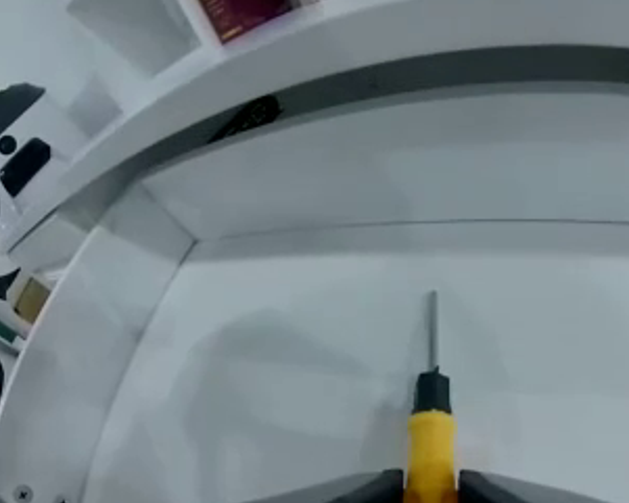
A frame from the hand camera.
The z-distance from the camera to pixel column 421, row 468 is 9 centimetres.
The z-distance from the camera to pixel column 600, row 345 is 10 centimetres.
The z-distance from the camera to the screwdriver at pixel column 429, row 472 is 9 centimetres.
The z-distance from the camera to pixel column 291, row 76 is 9 centimetres.
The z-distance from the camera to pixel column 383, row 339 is 16 centimetres.
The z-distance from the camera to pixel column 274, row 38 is 9 centimetres.
